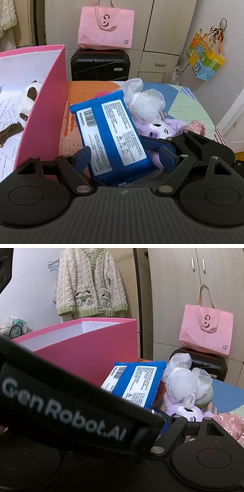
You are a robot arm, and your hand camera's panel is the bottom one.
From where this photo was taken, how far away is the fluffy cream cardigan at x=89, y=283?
0.838 m.
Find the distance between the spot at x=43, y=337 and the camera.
Close to 0.323 m.
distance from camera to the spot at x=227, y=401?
Roughly 0.199 m.
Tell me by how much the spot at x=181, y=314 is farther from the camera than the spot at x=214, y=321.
Close to 0.189 m.
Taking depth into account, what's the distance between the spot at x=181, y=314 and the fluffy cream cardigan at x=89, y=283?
About 0.664 m apart.
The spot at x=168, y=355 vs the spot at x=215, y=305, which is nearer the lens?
The spot at x=215, y=305, it seems.
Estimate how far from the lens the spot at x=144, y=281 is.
I'd say 1.031 m.
